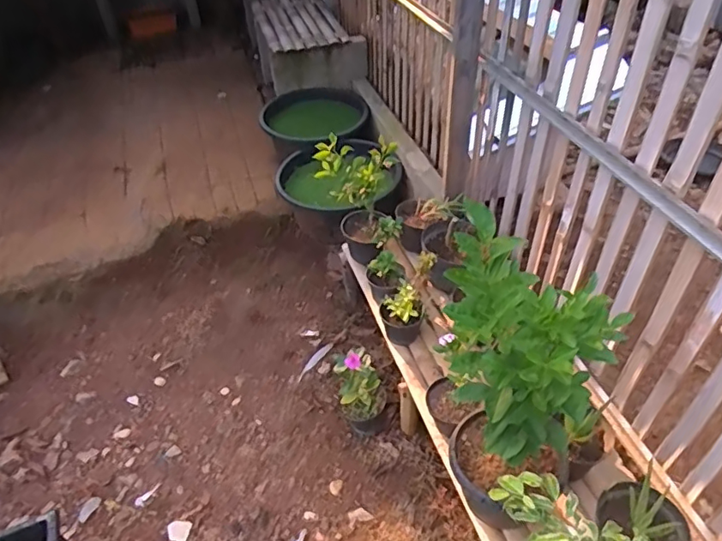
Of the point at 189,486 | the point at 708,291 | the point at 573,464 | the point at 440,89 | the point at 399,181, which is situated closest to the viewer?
the point at 708,291

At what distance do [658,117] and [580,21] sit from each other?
1.098 feet

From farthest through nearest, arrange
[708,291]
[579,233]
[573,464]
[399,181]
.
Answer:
[399,181]
[579,233]
[573,464]
[708,291]

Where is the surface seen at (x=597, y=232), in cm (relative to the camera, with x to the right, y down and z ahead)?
(59.0, -9.4, 136.3)

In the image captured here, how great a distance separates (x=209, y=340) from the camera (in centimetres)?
208.0

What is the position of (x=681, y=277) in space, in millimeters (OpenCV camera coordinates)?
(661, 15, 1126)

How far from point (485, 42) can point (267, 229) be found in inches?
49.67

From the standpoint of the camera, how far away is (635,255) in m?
1.242

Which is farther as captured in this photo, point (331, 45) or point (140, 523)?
point (331, 45)

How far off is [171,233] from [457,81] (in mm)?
1500

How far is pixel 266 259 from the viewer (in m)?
2.404

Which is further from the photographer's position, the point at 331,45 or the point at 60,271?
the point at 331,45

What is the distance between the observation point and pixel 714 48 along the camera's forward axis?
0.949 m

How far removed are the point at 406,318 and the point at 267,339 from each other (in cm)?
70.7

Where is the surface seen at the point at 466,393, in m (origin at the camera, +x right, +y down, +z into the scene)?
(0.206, 0.241, 1.062)

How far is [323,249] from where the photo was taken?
235.5cm

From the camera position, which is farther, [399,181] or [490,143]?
[399,181]

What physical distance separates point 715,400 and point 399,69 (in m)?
2.007

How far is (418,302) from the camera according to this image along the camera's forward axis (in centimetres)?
156.6

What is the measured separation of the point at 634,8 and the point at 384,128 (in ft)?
5.341

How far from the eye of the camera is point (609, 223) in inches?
51.68

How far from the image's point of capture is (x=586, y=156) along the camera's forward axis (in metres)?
1.328

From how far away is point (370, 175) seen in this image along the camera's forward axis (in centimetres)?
180.3
